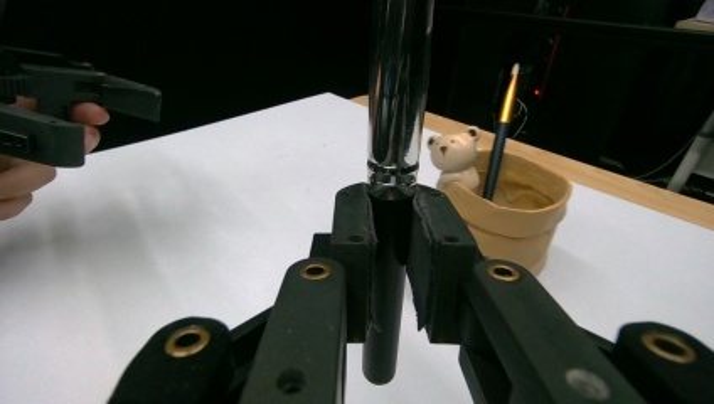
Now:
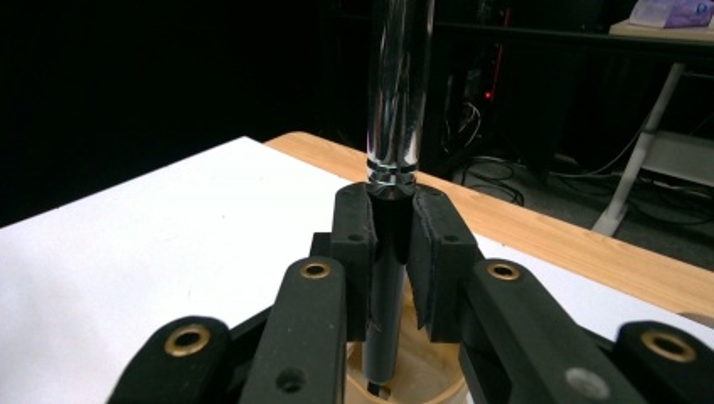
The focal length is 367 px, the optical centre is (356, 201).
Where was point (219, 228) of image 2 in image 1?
[323, 152]
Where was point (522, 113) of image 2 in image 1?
[571, 112]
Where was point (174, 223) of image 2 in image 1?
[284, 146]
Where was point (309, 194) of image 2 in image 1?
hidden
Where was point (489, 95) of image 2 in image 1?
[538, 92]
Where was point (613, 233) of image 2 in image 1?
hidden
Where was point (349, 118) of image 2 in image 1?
hidden
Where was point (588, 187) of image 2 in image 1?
hidden
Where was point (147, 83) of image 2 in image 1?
[230, 49]
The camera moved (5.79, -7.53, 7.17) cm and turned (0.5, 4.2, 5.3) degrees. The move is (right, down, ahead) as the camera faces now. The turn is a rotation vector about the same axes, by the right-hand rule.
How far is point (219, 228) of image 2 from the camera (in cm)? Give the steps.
Match in image 1: (323, 152)
Lens distortion: small
With the camera's turn undone = (323, 152) rotated by (-0.5, -4.2, -5.3) degrees = (291, 159)
Parallax in x = 291 - 219 = 72 px
Pixels from centre = 291 - 356 = -65 px
Depth = (focal length · move right - pixels from centre · move ahead) / parallax = (367 · 5.79 - (-65) · 7.17) / 72 = (2124.93 - (-466.05)) / 72 = 2590.98 / 72 = 36.0 cm
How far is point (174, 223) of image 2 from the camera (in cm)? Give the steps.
Match in image 1: (284, 146)
Lens distortion: small
With the camera's turn undone = (284, 146) rotated by (-0.5, -4.2, -5.3) degrees = (251, 157)
Parallax in x = 251 - 174 = 77 px
Pixels from centre = 251 - 356 = -105 px
Depth = (focal length · move right - pixels from centre · move ahead) / parallax = (367 · 5.79 - (-105) · 7.17) / 77 = (2124.93 - (-752.85)) / 77 = 2877.78 / 77 = 37.4 cm
